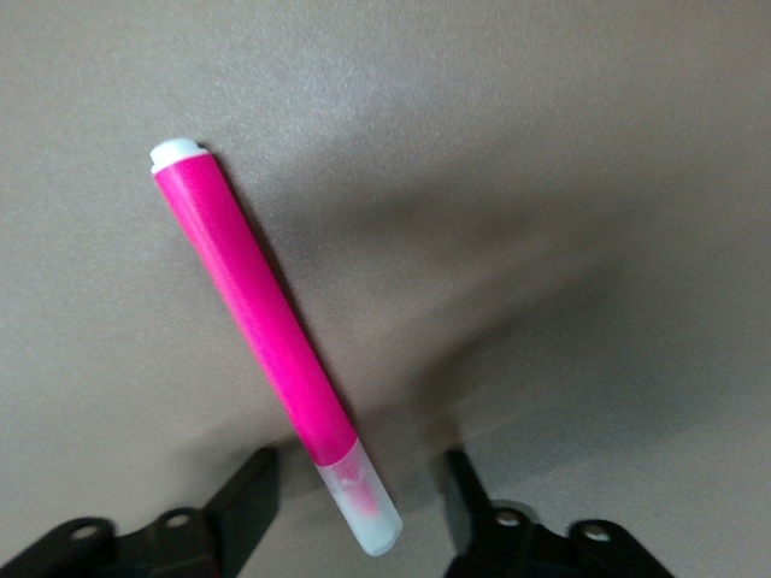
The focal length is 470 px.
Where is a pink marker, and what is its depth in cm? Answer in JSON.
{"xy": [188, 177], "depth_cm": 11.2}
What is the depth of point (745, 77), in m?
0.116
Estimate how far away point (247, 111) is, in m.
0.117
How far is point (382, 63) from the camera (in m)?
0.114
